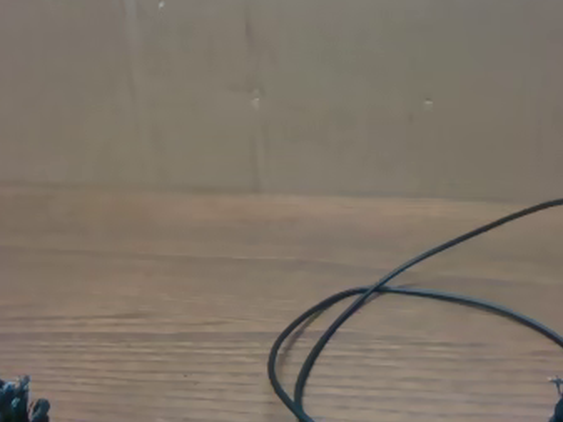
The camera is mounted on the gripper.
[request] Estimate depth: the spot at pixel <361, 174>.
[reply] Roughly 62.8 cm.
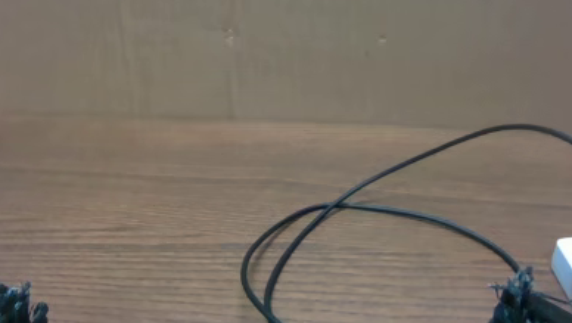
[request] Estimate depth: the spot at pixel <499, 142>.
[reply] Roughly 57.5 cm.
